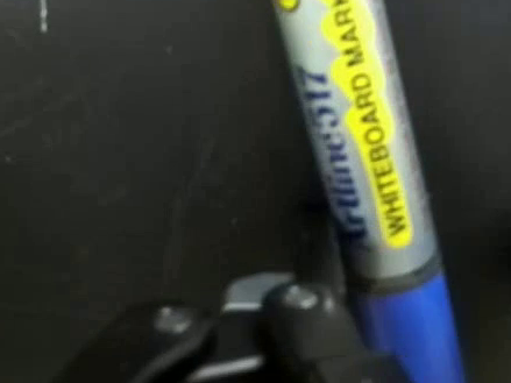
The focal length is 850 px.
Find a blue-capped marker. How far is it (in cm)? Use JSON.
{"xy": [345, 57], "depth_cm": 14.0}
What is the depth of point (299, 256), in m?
0.15
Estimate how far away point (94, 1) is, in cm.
15.9
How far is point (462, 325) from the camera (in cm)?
18.3
